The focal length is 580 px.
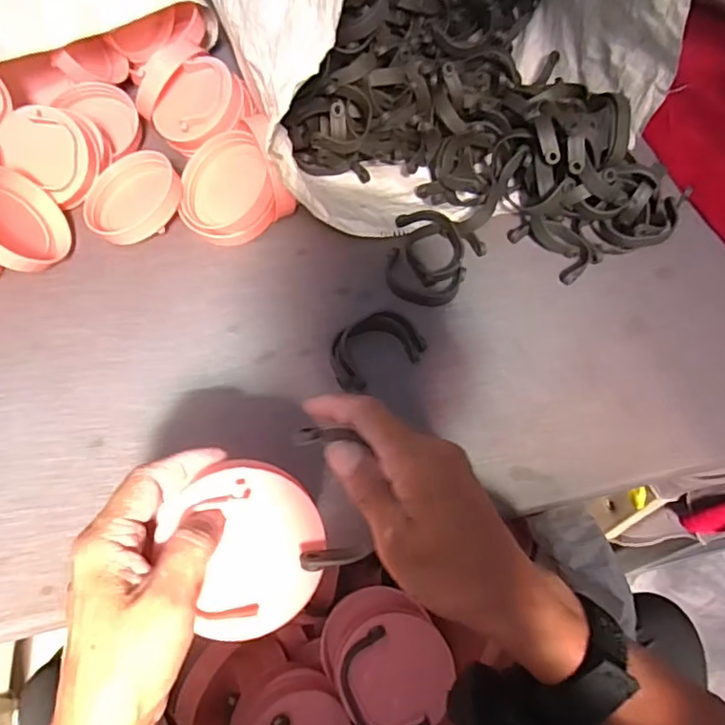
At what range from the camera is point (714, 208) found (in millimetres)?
643

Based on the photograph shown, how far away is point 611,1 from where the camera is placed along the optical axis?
0.58 meters

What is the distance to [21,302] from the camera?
52.2 centimetres

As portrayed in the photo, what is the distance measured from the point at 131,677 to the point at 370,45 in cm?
56.7

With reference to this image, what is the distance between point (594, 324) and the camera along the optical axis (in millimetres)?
549

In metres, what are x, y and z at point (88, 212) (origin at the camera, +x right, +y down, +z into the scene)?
(-0.272, -0.148, 0.569)

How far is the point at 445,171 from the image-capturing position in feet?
2.04

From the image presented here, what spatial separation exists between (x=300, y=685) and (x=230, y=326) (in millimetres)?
307

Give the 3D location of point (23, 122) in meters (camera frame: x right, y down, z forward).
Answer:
(-0.331, -0.234, 0.562)

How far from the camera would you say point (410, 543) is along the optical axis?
0.894ft

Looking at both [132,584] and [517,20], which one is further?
[517,20]

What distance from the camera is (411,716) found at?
0.46 meters

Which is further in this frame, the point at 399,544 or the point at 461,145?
the point at 461,145

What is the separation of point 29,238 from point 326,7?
0.34 m

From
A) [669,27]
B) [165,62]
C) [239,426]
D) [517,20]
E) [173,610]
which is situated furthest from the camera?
[517,20]

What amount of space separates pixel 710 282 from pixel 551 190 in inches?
7.46

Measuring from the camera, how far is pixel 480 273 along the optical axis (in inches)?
22.35

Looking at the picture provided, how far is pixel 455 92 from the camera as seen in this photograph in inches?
24.89

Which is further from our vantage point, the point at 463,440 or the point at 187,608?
the point at 463,440

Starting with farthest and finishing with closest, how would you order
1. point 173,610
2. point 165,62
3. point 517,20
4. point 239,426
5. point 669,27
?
1. point 517,20
2. point 165,62
3. point 669,27
4. point 239,426
5. point 173,610

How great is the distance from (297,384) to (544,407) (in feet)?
0.70

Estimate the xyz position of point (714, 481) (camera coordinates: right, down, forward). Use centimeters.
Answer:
(33.2, 11.3, 54.8)

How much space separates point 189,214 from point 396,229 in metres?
0.21
